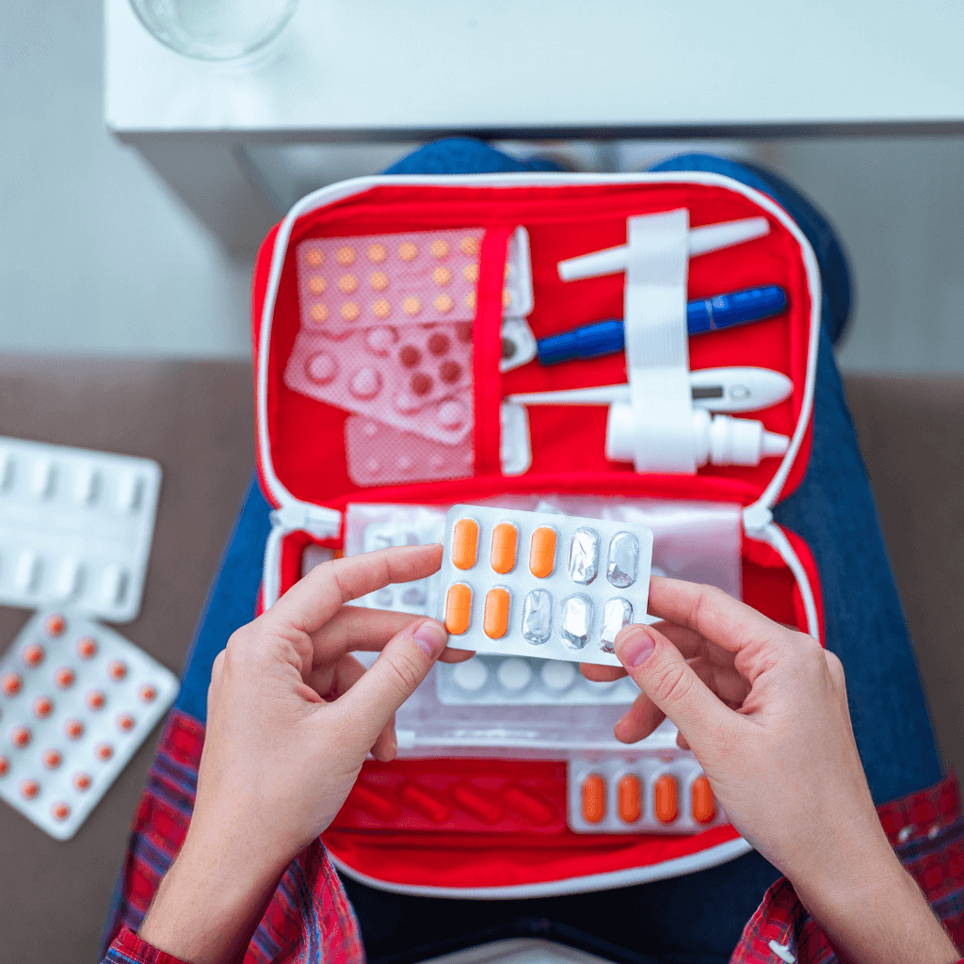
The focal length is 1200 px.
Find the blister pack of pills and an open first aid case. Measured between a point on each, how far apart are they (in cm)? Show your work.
Blister pack of pills: at (402, 279), depth ≈ 55.7 cm
Open first aid case: at (460, 450), depth ≈ 56.2 cm
Offset in the image plane ≈ 8.4 cm
Depth offset = 56.2 − 55.7 = 0.5 cm
Total distance = √(offset in the image plane² + depth offset²) = √(8.4² + 0.5²) = 8.4 cm
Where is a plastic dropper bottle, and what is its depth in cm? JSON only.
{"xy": [706, 439], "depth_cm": 53.9}
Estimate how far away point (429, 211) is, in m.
0.547
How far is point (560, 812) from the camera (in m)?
0.555
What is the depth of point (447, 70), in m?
0.565
